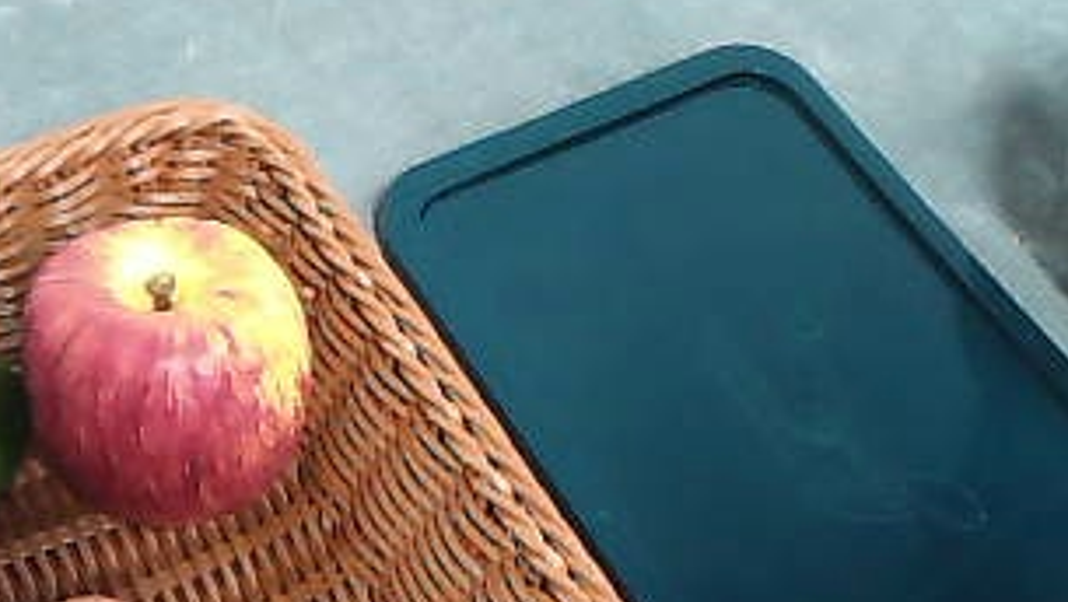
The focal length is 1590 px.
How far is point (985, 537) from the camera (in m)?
0.450
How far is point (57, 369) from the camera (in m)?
0.371
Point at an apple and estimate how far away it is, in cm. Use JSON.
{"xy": [166, 334], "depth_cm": 36.8}
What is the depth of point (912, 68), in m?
0.560
